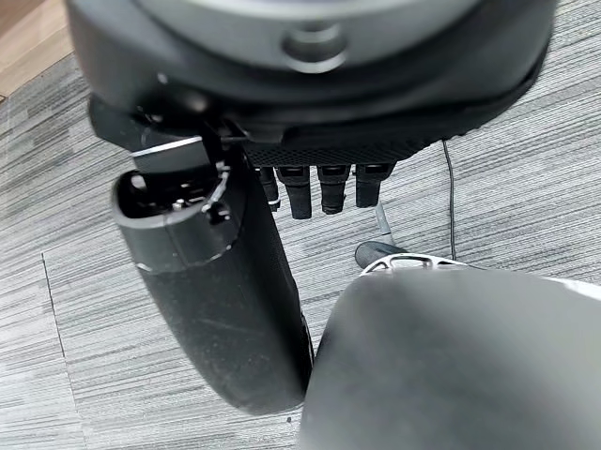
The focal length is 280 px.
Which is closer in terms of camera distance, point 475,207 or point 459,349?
point 459,349

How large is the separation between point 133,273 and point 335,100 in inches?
31.52

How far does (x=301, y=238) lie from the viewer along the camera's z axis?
606mm

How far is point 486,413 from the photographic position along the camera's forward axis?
6.4 centimetres

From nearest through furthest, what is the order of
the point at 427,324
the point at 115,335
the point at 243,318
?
the point at 243,318, the point at 427,324, the point at 115,335

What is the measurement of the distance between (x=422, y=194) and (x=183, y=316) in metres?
0.554

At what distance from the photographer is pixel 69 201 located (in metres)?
0.770

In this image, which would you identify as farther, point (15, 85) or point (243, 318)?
point (15, 85)

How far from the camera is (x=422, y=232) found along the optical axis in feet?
1.784

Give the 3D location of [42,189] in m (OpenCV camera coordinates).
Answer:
(-0.718, -0.127, 0.796)

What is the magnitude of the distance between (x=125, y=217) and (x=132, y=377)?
0.853 meters

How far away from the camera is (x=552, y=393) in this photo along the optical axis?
0.066m

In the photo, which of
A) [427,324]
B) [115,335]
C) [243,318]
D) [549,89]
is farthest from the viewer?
[115,335]

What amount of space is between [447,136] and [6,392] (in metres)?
1.310

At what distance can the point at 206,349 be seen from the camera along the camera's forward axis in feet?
0.230

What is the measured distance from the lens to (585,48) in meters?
0.476

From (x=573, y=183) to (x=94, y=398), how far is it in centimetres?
117.0

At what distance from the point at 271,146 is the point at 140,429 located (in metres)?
0.914

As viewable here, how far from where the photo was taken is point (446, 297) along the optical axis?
3.99 inches

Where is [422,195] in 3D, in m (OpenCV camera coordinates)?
(0.234, -0.076, 0.544)

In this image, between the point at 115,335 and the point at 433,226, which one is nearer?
the point at 433,226

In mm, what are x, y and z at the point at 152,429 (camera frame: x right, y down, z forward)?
(-364, 484, 707)

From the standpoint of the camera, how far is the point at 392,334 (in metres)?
0.092
